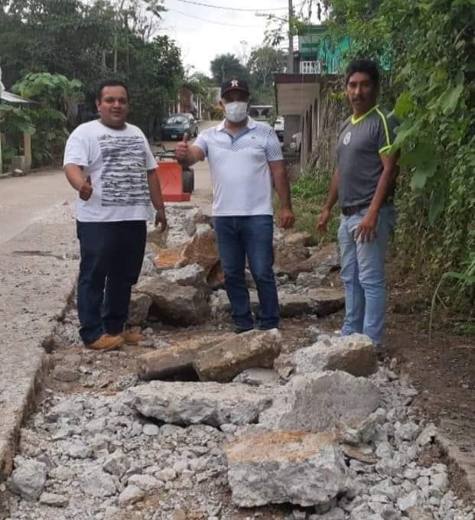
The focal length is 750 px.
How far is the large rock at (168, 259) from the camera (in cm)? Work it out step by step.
Edges: (154, 257), (183, 257)
Actual size ≈ 29.7 cm
Size in pixels = 183 - 154 = 29 px
Distance from the camera = focal length × actual size / size in pixels = 750 × 29.7 / 29 = 768.1 cm
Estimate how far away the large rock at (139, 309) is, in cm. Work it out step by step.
Edges: (142, 293), (136, 325)
Actual size ≈ 24.5 cm
Size in pixels = √((142 - 136)² + (325 - 293)²) = 33 px
Distance from the camera = focal length × actual size / size in pixels = 750 × 24.5 / 33 = 556.8 cm
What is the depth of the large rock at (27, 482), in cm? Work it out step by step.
Edges: (36, 460), (21, 497)
Actual size ≈ 16.2 cm
Size in pixels = √((36 - 21)² + (497 - 460)²) = 40 px
Distance from the camera = focal length × actual size / size in pixels = 750 × 16.2 / 40 = 303.8 cm
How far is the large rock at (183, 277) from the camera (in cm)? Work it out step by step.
Edges: (162, 277), (203, 268)
Actual size ≈ 34.7 cm
Size in pixels = √((203 - 162)² + (277 - 268)²) = 42 px
Distance from the camera = focal length × actual size / size in pixels = 750 × 34.7 / 42 = 619.6 cm
